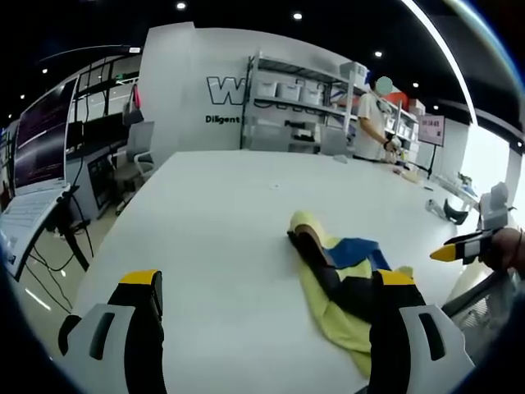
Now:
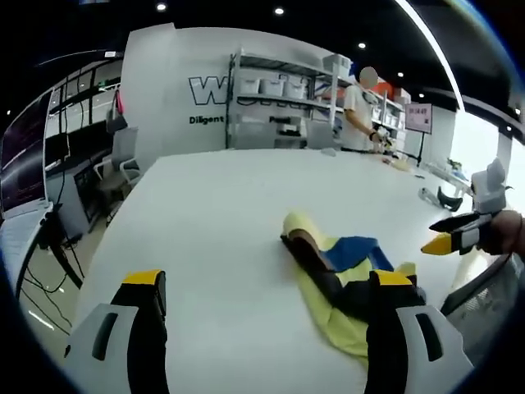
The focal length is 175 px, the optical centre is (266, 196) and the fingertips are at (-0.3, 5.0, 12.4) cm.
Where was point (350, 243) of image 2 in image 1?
[352, 244]
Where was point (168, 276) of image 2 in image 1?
[167, 272]
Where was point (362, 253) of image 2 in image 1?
[362, 253]
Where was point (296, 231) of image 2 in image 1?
[302, 226]
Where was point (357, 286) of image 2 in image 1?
[356, 282]
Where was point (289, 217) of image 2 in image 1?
[296, 214]
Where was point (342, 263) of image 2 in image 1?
[343, 261]
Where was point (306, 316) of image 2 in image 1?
[305, 309]
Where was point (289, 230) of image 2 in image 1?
[296, 225]
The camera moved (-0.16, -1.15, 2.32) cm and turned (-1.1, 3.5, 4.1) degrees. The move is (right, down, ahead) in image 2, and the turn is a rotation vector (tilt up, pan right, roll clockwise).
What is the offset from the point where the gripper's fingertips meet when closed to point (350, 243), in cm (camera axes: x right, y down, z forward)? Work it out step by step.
Same point in image 1: (352, 244)
Lens distortion: large, but it has little effect on this depth
Corrected for the turn = (352, 244) rotated by (1.1, -3.5, -4.1) degrees = (342, 233)
Parallax in y = 233 - 243 = -10 px
Pixels from centre = 233 - 196 = 37 px
Depth = (focal length * move down - pixels from centre * move ahead) / parallax = (175 * (-1.15) - 37 * 2.32) / (-10) = (-201.25 - 85.84) / (-10) = -287.09 / (-10) = 28.7 cm
Right of the camera ≈ 15.5 cm
Down from the camera ≈ 8.6 cm
Offset = (right, down, depth) - fingertips = (15.5, 8.6, 28.7) - (-0.3, 5.0, 12.4) = (15.8, 3.6, 16.3) cm
Would the fingertips close on that exact spot? no
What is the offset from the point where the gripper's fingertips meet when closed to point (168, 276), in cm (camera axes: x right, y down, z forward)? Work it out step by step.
Same point in image 1: (167, 272)
Lens distortion: too large to triangulate
Depth ≈ 22.9 cm
Right of the camera ≈ -16.0 cm
Down from the camera ≈ 12.9 cm
Offset = (right, down, depth) - fingertips = (-16.0, 12.9, 22.9) - (-0.3, 5.0, 12.4) = (-15.7, 7.9, 10.5) cm
Would the fingertips close on that exact spot? no
